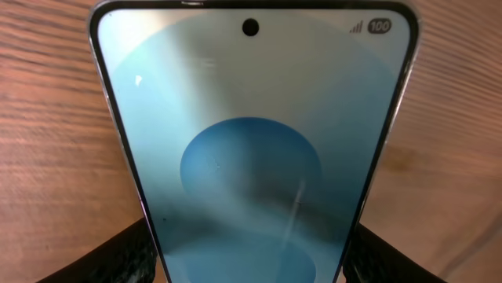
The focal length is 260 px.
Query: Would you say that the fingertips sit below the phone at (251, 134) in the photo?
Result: yes
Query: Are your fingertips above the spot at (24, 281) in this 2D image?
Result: yes
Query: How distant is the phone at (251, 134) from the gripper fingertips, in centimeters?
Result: approx 4.6 centimeters
